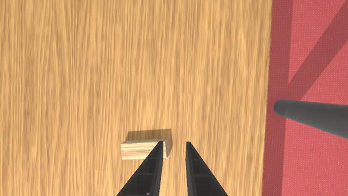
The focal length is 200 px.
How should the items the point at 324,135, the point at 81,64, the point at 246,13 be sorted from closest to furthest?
the point at 246,13 → the point at 81,64 → the point at 324,135

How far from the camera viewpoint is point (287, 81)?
1022 mm

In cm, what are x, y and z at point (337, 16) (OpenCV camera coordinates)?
(81.0, -40.2, 96.8)

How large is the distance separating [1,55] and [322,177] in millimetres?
1395

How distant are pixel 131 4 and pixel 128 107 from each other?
8.77 inches

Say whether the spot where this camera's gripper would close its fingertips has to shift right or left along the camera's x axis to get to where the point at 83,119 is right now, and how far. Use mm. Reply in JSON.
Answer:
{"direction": "left", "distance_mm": 211}

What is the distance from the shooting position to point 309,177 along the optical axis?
3.322ft

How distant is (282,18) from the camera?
1.018 meters

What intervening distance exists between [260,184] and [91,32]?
48.3 centimetres

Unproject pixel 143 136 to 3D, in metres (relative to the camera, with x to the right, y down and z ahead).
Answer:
(-0.066, 0.084, 0.428)

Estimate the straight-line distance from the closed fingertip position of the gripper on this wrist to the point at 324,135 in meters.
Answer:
1.143

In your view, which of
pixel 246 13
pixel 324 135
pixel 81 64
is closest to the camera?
pixel 246 13

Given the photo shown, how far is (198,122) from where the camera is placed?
1.324ft

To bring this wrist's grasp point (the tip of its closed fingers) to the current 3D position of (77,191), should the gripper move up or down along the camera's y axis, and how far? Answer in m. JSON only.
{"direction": "down", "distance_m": 0.179}

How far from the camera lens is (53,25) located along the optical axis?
1.530 ft

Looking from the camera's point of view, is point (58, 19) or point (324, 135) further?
point (324, 135)

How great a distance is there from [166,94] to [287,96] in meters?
0.859

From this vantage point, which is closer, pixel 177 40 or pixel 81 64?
pixel 177 40

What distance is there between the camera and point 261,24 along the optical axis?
0.375 metres

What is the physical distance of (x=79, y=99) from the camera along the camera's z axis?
0.458m

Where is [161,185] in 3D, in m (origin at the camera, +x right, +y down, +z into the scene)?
(-0.028, 0.188, 0.423)

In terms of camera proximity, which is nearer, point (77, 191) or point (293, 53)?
point (77, 191)

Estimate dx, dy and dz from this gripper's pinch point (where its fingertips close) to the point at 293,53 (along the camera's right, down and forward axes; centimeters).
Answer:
(61.8, -27.1, 85.5)

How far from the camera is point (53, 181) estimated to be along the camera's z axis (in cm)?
47.8

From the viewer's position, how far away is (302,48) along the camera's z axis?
100.4cm

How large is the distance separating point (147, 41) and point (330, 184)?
3.833 ft

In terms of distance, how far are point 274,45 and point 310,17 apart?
0.214 meters
